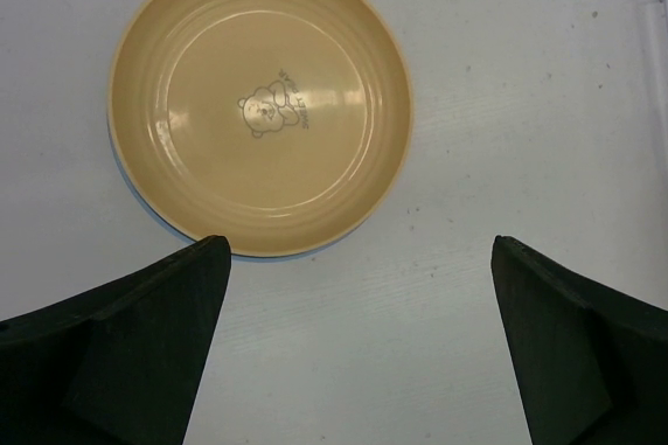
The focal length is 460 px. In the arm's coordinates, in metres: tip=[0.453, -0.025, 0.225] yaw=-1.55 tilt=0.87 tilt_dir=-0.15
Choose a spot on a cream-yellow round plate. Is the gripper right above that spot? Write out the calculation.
Cream-yellow round plate: pixel (259, 105)
Where the gripper would land: (320, 210)
Gap right in the image ≈ -0.042 m
Gap up in the image ≈ 0.077 m
Image right, in the arm's axes = (cos(yaw), sin(yaw)) = (cos(-1.55), sin(-1.55)) = (0.021, -1.000)
Image up, in the arm's axes = (-sin(yaw), cos(yaw)) = (1.000, 0.021)
Move = gap right · image right + gap up · image up = -0.042 · (0.021, -1.000) + 0.077 · (1.000, 0.021) = (0.076, 0.044) m
New position = tip + move = (0.453, -0.025) + (0.076, 0.044) = (0.529, 0.019) m
Distance to move = √(0.076² + 0.044²) = 0.088 m
Lined up (within 0.02 m)? 0.088 ≥ 0.02, so no
